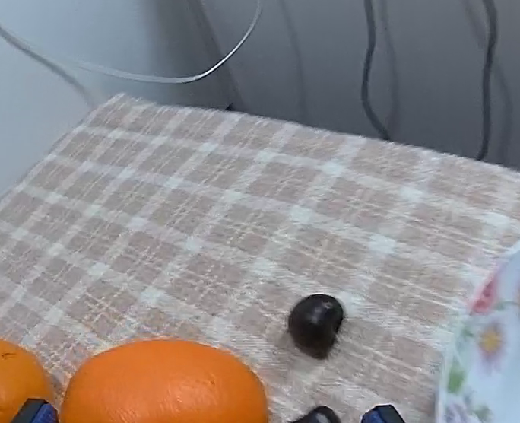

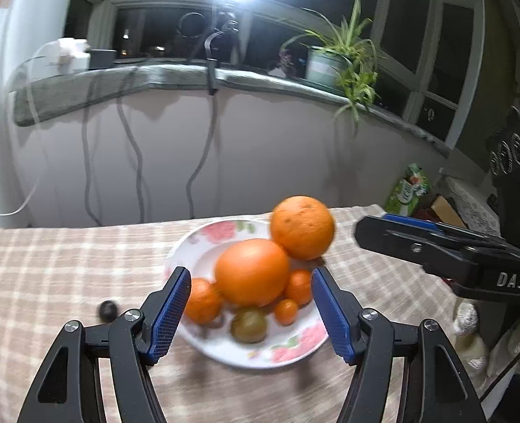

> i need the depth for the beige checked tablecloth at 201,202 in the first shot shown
Depth: 287mm.
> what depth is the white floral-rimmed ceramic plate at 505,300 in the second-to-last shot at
I'd estimate 157mm.
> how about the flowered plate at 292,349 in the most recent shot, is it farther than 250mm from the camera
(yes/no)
no
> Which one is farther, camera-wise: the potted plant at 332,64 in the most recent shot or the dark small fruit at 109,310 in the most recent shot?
The more distant is the potted plant.
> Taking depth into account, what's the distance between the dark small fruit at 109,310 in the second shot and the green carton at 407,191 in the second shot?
About 904mm, straight-line.
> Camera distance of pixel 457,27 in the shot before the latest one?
Depth: 373mm.
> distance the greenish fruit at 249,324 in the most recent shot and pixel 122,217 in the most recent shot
~426mm
